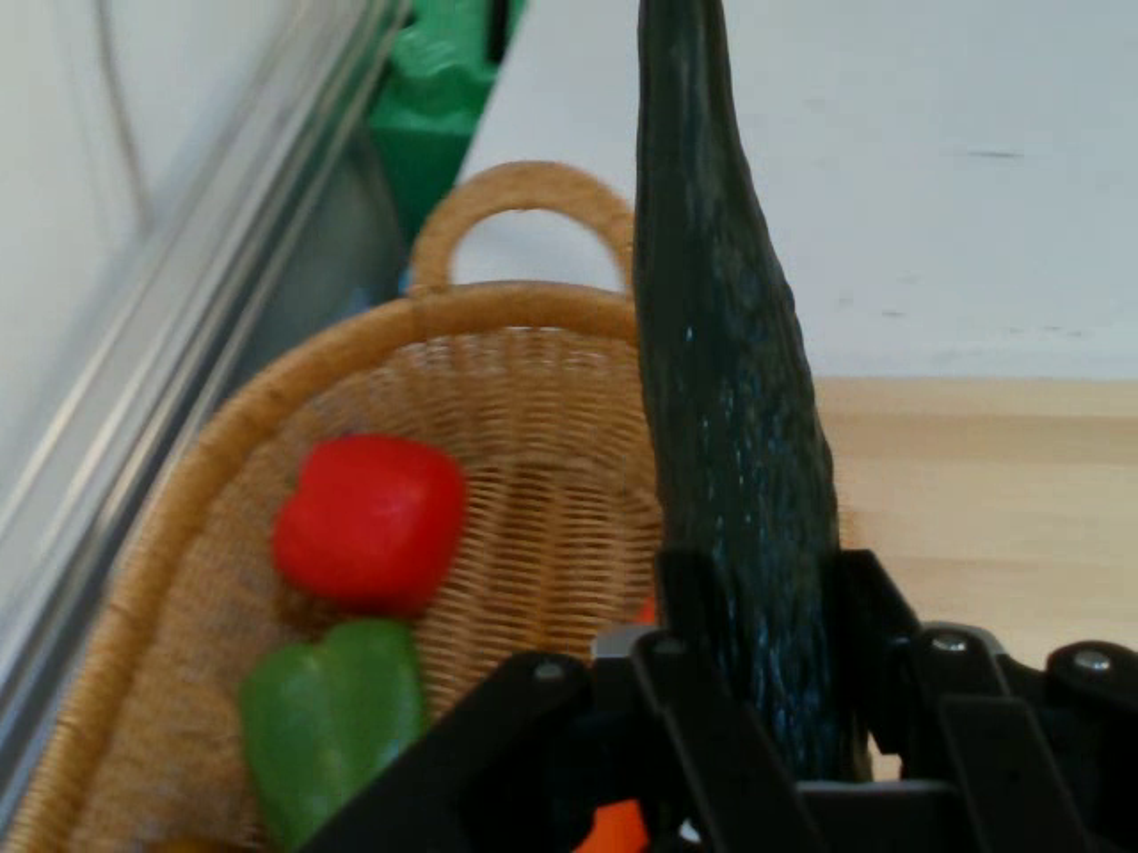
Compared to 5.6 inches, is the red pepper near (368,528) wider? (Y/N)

N

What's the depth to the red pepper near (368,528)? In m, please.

0.395 metres from the camera.

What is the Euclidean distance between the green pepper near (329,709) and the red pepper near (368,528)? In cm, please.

Around 6.7 centimetres.

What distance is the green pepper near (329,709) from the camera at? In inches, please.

Roughly 14.3 inches from the viewpoint.

